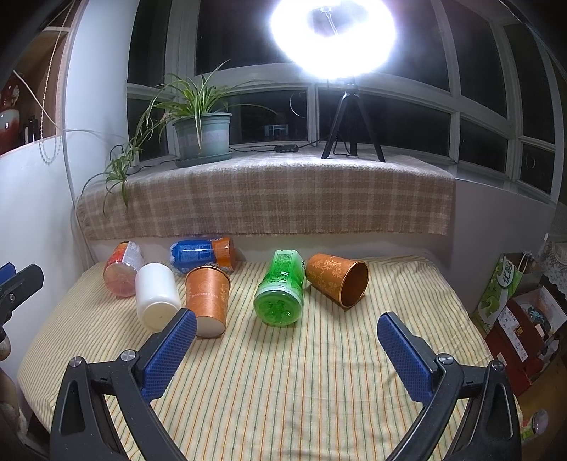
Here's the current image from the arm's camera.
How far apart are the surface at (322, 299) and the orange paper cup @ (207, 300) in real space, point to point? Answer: 17.6 cm
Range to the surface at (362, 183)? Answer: 36.0 cm
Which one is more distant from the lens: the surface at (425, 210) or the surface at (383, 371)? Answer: the surface at (425, 210)
